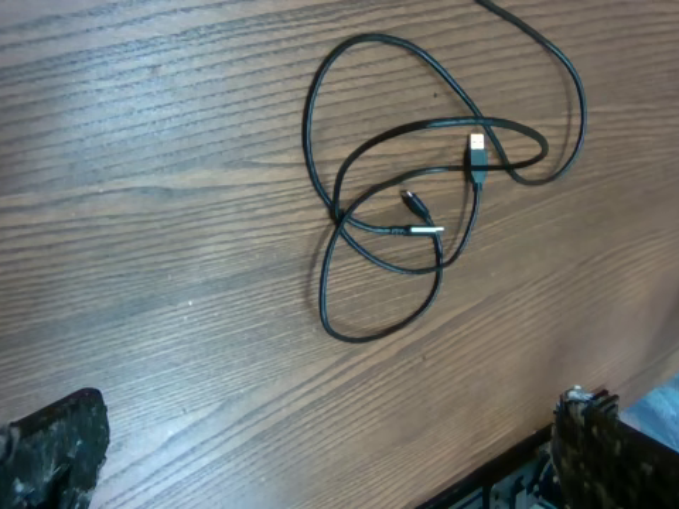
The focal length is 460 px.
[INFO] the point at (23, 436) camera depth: 0.070 metres
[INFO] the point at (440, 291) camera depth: 0.414 metres
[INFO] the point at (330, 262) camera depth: 0.342 metres
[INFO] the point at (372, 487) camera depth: 0.427 metres
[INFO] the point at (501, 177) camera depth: 0.420 metres
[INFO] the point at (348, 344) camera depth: 0.374 metres
